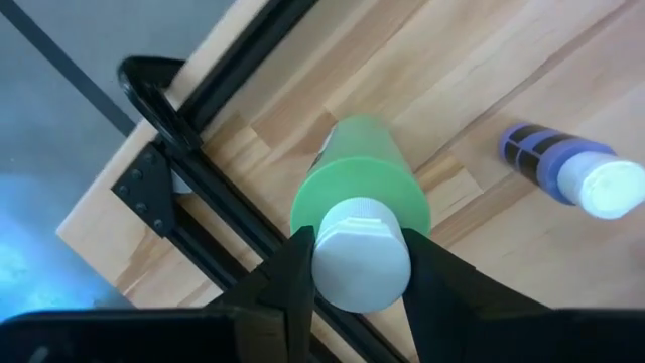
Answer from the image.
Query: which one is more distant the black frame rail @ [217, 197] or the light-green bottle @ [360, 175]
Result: The black frame rail is further.
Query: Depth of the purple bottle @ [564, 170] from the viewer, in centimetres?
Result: Around 15.6 centimetres.
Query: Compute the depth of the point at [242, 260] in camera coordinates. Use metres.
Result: The camera is 0.298 metres from the point at [242, 260].
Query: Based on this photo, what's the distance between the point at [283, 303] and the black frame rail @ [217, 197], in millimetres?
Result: approx 214 millimetres
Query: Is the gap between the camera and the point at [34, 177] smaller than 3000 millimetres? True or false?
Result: True.
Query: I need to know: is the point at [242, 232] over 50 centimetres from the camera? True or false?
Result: False.
